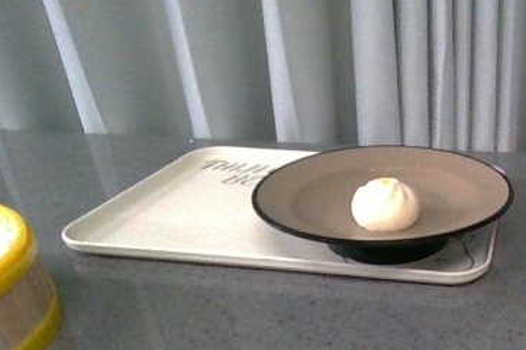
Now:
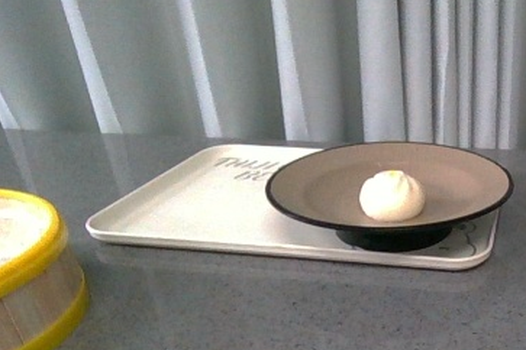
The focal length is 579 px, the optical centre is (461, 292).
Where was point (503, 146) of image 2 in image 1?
[502, 149]
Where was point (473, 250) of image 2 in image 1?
[470, 263]
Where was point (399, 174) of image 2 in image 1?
[393, 181]
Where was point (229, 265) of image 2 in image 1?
[213, 278]
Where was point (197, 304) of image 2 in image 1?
[177, 322]
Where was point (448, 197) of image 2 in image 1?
[445, 206]
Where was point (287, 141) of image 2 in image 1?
[278, 142]
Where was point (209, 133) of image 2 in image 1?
[197, 134]
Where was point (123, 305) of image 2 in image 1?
[98, 323]
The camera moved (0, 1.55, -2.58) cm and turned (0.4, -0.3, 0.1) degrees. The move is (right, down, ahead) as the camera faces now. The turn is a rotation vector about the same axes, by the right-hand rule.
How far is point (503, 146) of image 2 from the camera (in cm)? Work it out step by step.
Same point in image 1: (502, 149)
Lens distortion: small
Without the rotation = (502, 149) rotated by (-0.4, 0.3, -0.1) degrees = (505, 153)
Shift in y = 153 - 146 = 7 px, too small to triangulate
Depth ~ 79.2 cm
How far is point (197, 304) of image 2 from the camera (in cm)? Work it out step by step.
Same point in image 1: (177, 322)
Lens distortion: small
Without the rotation = (177, 322) rotated by (-0.4, 0.3, -0.1) degrees = (181, 326)
Shift in y = 326 - 304 = 22 px
Pixels from centre = 326 - 292 = 34 px
Depth = (focal length * move down - pixels from centre * move ahead) / shift = (579 * 1.55 - 34 * (-2.58)) / 22 = (897.45 - (-87.72)) / 22 = 985.17 / 22 = 44.8 cm
